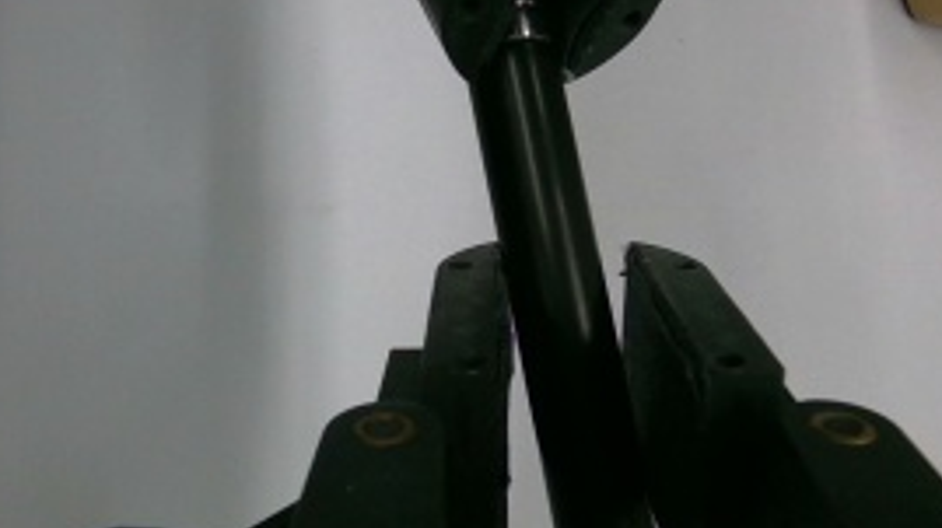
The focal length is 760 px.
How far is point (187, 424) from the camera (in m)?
0.161
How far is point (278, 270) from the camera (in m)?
0.173
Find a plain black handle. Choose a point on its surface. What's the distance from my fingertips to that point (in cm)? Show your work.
Where the fingertips would meet: pixel (559, 306), depth: about 11.2 cm
Plain black handle: pixel (537, 159), depth: about 9.1 cm
Forward = object depth - fingertip depth = 9.1 - 11.2 = -2.1 cm
Right of the fingertips: about -0.4 cm
Down from the fingertips: about -1.9 cm
Total distance = sqrt(forward^2 + right^2 + down^2) = sqrt((-2.1)^2 + (-0.4)^2 + (-1.9)^2) = 2.9 cm
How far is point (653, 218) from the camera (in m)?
0.222
